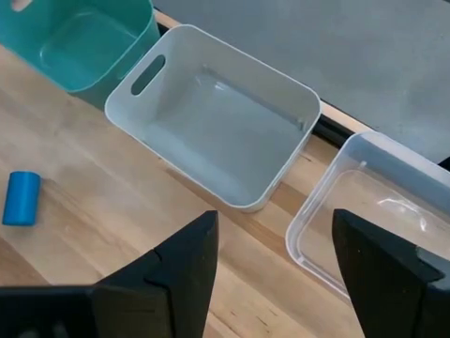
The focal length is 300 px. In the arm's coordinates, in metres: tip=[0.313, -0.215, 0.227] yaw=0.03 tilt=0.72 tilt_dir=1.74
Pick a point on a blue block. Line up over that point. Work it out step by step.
Blue block: at (22, 186)
Going straight down, the gripper lands at: (287, 262)
Gap right in the picture ≈ -0.306 m
Gap up in the picture ≈ 0.085 m
Picture right, in the arm's axes = (cos(yaw), sin(yaw)) = (cos(0.03), sin(0.03)) = (1.000, 0.030)
Picture up, in the arm's axes = (-sin(yaw), cos(yaw)) = (-0.030, 1.000)
Move = gap right × picture right + gap up × picture up = -0.306 × (1.000, 0.030) + 0.085 × (-0.030, 1.000) = (-0.309, 0.076) m
Goal = tip + move = (0.313, -0.215) + (-0.309, 0.076) = (0.004, -0.139) m
Distance to move = √((-0.309)² + 0.076²) = 0.318 m
Already lined up (within 0.02 m)? 0.318 ≥ 0.02, so no
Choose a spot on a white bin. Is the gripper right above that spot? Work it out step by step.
White bin: at (222, 115)
Going straight down, the gripper lands at: (287, 262)
Gap right in the picture ≈ -0.075 m
Gap up in the picture ≈ 0.179 m
Picture right, in the arm's axes = (cos(yaw), sin(yaw)) = (cos(0.03), sin(0.03)) = (1.000, 0.030)
Picture up, in the arm's axes = (-sin(yaw), cos(yaw)) = (-0.030, 1.000)
Move = gap right × picture right + gap up × picture up = -0.075 × (1.000, 0.030) + 0.179 × (-0.030, 1.000) = (-0.080, 0.177) m
Goal = tip + move = (0.313, -0.215) + (-0.080, 0.177) = (0.233, -0.038) m
Distance to move = √((-0.080)² + 0.177²) = 0.194 m
Lined up (within 0.02 m)? 0.194 ≥ 0.02, so no
